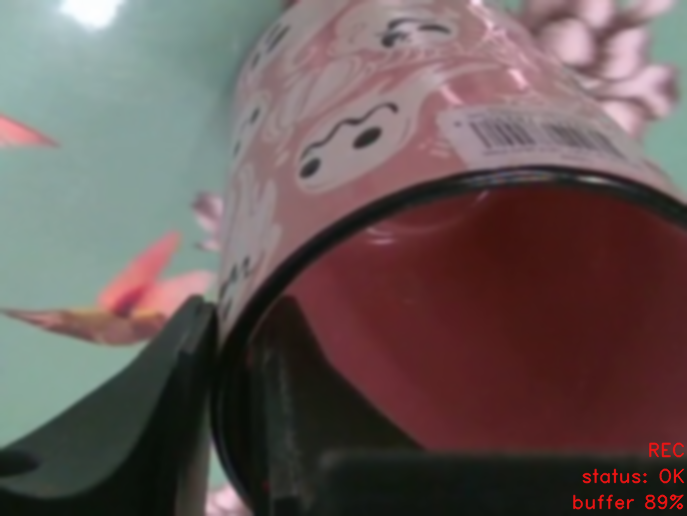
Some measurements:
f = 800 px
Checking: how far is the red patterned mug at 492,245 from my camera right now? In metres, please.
0.212
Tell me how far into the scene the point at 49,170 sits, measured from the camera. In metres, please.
0.236
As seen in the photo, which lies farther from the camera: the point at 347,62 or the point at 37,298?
point at 37,298
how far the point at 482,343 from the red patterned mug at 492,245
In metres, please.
0.032
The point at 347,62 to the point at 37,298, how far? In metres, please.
0.161
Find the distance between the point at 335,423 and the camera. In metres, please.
0.087
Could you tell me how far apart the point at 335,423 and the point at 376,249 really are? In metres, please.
0.143
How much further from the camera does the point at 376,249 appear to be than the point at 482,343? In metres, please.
0.038
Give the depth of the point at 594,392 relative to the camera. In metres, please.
0.165
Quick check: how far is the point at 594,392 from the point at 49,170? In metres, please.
0.165
